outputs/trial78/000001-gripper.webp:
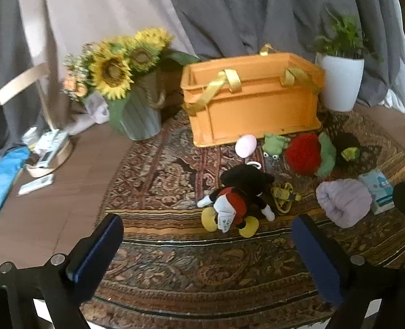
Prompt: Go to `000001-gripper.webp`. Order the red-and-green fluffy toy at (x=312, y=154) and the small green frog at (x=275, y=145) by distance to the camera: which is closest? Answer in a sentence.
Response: Comparing how far the red-and-green fluffy toy at (x=312, y=154) and the small green frog at (x=275, y=145) are from the camera, the nearer is the red-and-green fluffy toy.

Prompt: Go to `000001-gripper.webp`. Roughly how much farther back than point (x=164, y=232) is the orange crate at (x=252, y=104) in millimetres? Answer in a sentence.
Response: Taking point (x=164, y=232) as the reference, the orange crate at (x=252, y=104) is farther away by 83 mm.

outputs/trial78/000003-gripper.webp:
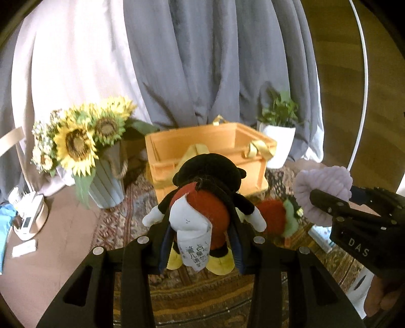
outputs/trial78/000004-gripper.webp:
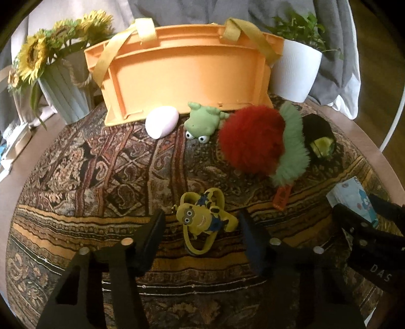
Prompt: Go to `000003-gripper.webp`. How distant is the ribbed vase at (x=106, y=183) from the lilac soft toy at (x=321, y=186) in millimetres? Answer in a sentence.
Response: Going straight from the lilac soft toy at (x=321, y=186) to the ribbed vase at (x=106, y=183) covers 401 mm.

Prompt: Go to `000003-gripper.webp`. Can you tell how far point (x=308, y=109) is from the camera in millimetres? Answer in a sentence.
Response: By my estimate, point (x=308, y=109) is 438 mm from the camera.

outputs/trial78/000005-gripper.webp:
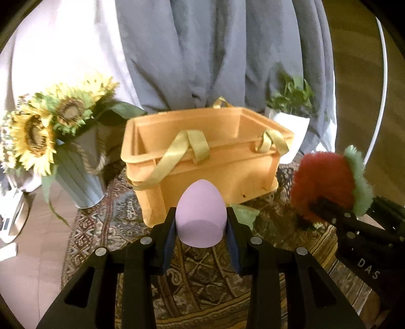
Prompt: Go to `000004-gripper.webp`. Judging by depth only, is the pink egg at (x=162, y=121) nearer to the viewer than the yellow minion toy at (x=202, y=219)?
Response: Nope

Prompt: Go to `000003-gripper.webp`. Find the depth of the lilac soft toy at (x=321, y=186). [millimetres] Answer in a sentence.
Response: The depth of the lilac soft toy at (x=321, y=186) is 135 mm.

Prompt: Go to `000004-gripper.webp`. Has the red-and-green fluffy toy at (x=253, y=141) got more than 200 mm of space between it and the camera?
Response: Nope

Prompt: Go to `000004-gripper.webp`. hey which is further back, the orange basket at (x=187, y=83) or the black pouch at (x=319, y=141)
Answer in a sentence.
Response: Measured from the camera, the farther of the orange basket at (x=187, y=83) and the black pouch at (x=319, y=141) is the orange basket.

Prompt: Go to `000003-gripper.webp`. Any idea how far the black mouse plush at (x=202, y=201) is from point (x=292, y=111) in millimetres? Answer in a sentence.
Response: The direct distance between the black mouse plush at (x=202, y=201) and point (x=292, y=111) works out to 465 mm.

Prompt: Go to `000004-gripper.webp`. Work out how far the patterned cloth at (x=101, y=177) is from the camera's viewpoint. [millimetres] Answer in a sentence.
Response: The distance from the camera to the patterned cloth at (x=101, y=177) comes out to 155 mm.

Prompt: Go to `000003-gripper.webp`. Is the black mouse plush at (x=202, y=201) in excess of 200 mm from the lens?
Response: Nope

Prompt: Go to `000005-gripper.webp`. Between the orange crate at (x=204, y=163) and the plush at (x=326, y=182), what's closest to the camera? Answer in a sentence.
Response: Measured from the camera, the closer of the orange crate at (x=204, y=163) and the plush at (x=326, y=182) is the plush.

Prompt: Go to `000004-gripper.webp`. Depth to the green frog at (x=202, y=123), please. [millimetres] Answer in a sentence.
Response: Seen from the camera, the green frog at (x=202, y=123) lies at a depth of 180 mm.

